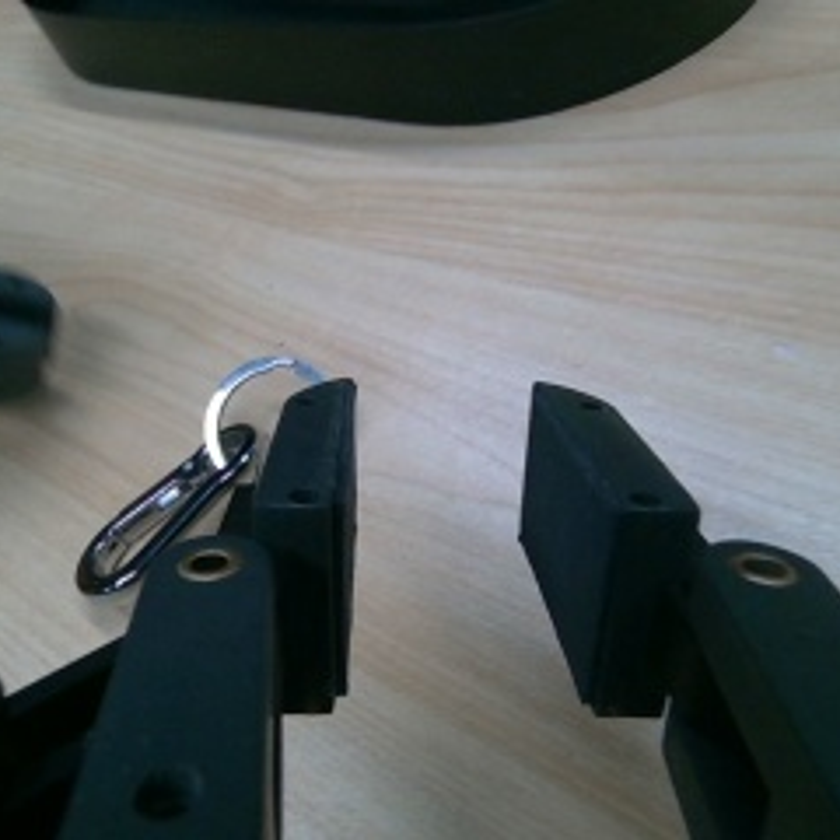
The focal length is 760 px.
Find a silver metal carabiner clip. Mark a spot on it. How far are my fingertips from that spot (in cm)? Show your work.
Where the fingertips would meet: pixel (440, 464), depth ≈ 11.2 cm
Silver metal carabiner clip: pixel (120, 551), depth ≈ 16.5 cm
Forward = object depth - fingertip depth = 16.5 - 11.2 = 5.3 cm
Right of the fingertips ≈ -6.5 cm
Down from the fingertips ≈ 2.2 cm
Total distance = √(forward² + right² + down²) = √(5.3² + (-6.5)² + 2.2²) = 8.7 cm
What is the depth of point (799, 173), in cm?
16.7
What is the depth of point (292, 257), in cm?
20.3
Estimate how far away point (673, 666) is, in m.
0.075
